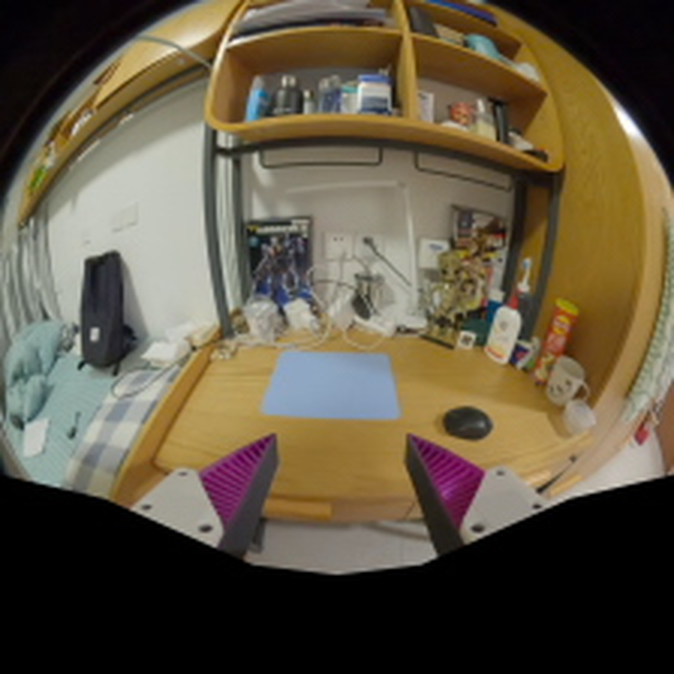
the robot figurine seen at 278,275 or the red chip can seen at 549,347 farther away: The robot figurine.
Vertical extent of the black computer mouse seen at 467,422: 3cm.
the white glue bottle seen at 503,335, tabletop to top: 17cm.
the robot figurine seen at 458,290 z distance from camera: 73cm.
